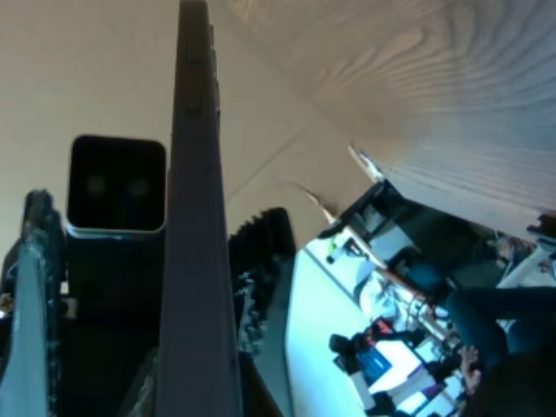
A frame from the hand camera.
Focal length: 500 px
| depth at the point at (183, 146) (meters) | 0.098 |
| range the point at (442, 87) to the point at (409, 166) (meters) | 0.264 |
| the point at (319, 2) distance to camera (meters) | 0.468 |
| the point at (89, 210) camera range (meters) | 0.197 |
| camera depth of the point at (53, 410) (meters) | 0.152 |
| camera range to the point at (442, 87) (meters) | 0.417 |
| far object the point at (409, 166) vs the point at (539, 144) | point at (409, 166) |
